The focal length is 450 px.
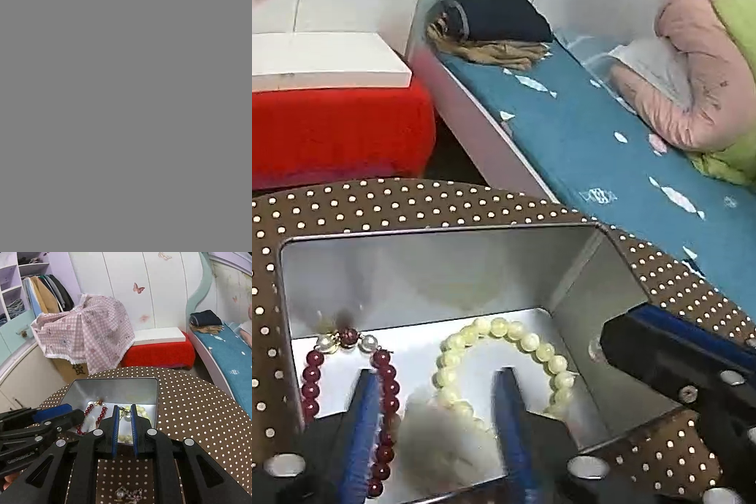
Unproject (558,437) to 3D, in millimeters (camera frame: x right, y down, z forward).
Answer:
(13, 41, 94)

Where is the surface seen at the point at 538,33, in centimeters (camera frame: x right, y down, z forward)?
(12.2, -66.2, 126.2)

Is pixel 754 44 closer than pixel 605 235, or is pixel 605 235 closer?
pixel 605 235

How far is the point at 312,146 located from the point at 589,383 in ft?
3.535

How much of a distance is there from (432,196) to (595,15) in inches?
66.16

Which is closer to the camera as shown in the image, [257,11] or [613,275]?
[613,275]

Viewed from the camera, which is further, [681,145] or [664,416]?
[681,145]

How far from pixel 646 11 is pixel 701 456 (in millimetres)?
1962

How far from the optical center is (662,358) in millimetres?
131

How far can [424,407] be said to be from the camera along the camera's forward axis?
0.189 metres

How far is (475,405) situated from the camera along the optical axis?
19.8 cm

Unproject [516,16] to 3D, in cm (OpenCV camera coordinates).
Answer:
(5.7, -70.0, 122.6)

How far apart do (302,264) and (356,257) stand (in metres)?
0.020

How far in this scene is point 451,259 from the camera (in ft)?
0.605

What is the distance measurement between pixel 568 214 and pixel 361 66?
0.976 m

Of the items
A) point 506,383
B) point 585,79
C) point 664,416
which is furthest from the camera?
point 585,79

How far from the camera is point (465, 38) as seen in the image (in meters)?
1.158

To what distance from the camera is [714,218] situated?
1.105 metres

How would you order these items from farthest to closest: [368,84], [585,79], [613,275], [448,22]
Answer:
1. [585,79]
2. [448,22]
3. [368,84]
4. [613,275]

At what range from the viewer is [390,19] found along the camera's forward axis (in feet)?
4.223

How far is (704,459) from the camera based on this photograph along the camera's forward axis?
0.222m

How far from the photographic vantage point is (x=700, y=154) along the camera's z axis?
130.4 cm
